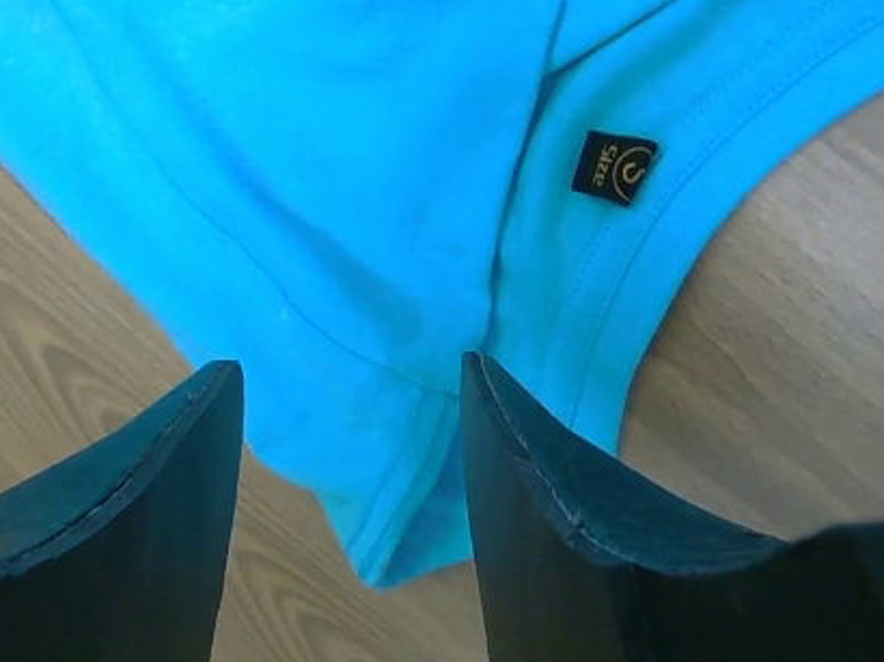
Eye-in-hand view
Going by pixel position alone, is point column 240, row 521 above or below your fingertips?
In the picture, point column 240, row 521 is below the fingertips.
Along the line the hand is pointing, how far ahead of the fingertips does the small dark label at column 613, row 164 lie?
It's 64 millimetres.
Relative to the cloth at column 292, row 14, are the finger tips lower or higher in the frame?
In the frame, the finger tips appear lower than the cloth at column 292, row 14.
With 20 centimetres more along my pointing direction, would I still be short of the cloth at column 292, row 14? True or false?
false
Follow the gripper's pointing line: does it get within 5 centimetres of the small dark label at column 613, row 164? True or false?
false
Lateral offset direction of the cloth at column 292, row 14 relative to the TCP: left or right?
The cloth at column 292, row 14? left.
